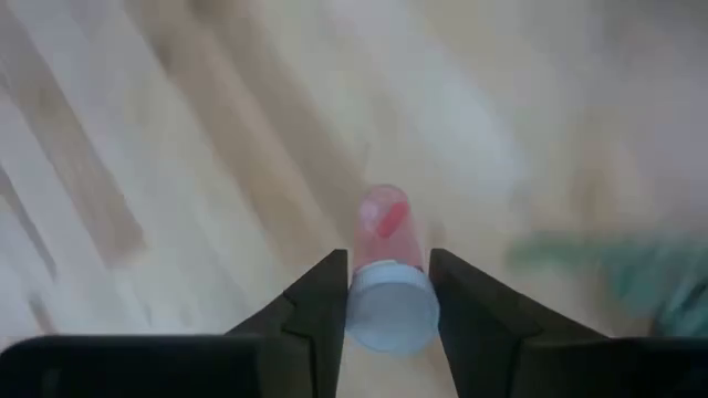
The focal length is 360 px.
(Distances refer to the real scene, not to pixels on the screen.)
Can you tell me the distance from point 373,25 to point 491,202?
14.5 cm

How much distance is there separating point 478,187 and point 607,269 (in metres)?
0.093

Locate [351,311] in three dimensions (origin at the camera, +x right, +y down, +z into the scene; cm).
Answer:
(-0.1, 2.8, 9.0)

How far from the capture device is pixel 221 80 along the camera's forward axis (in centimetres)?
27.0

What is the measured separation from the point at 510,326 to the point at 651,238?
0.217 m

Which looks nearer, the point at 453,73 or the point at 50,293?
the point at 453,73

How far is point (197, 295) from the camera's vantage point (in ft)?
0.896

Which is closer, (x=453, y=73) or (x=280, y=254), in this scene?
(x=453, y=73)

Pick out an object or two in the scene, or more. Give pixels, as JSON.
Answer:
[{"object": "reddish-tinted pill bottle", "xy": [384, 222]}]

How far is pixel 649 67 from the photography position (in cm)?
21.6

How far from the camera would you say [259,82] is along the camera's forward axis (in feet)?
0.867

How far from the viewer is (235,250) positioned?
268 millimetres

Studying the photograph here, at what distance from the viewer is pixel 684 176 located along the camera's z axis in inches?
8.39

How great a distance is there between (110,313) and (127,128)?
150 millimetres

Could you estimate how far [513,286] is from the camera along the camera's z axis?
0.231m

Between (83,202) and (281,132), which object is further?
(83,202)

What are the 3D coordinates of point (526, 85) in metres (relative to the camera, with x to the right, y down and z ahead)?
(0.110, -0.075, 0.230)

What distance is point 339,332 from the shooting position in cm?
8.7
